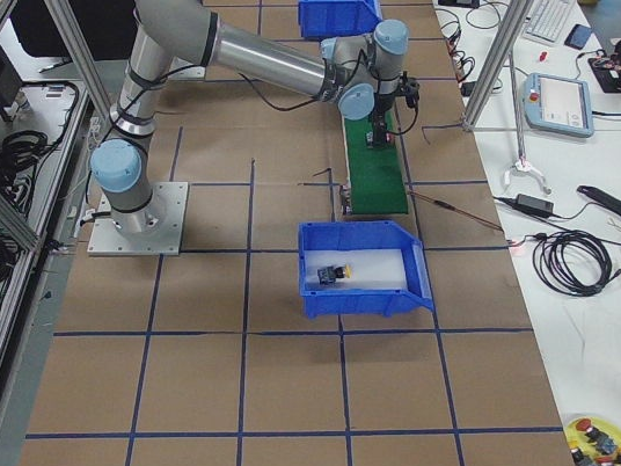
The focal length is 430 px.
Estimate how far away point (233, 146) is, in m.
1.38
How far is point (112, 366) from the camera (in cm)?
102.3
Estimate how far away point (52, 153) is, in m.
2.27
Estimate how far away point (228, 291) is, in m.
1.12
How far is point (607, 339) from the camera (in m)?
1.12
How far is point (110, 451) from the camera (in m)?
0.93
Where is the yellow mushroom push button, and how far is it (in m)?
(327, 275), 1.081 m
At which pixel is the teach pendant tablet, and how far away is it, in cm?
(550, 103), 152.3 cm
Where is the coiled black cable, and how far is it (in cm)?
(575, 262), 123.8 cm
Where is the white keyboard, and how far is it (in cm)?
(550, 23), 177.2 cm
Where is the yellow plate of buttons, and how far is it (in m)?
(607, 460), 0.949 m
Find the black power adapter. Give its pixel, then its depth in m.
(525, 203), 1.325 m
